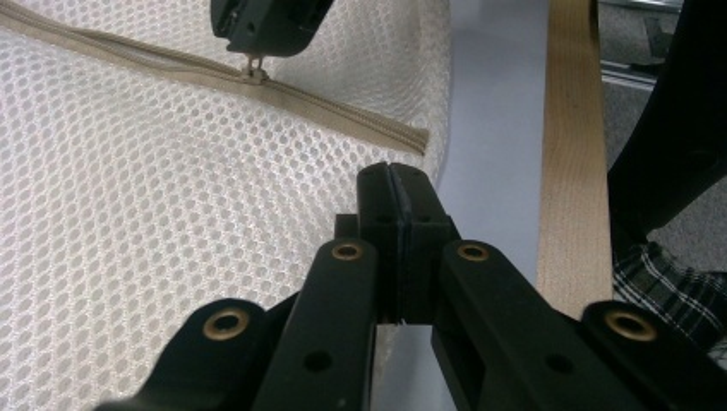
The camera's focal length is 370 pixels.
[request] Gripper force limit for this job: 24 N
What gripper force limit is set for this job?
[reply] 24 N
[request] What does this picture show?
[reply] A black robot gripper points toward a pale mesh fabric item with a zipper, lying on a table, while another black gripper tip is at the zipper's pull.
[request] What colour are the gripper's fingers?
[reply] Black
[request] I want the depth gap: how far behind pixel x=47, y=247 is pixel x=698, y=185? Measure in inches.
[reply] 6.5 in.
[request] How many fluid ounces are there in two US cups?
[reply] 16 fluid ounces
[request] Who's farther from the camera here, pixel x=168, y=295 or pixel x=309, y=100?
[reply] Pixel x=309, y=100.
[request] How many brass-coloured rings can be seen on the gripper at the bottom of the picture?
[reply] Four
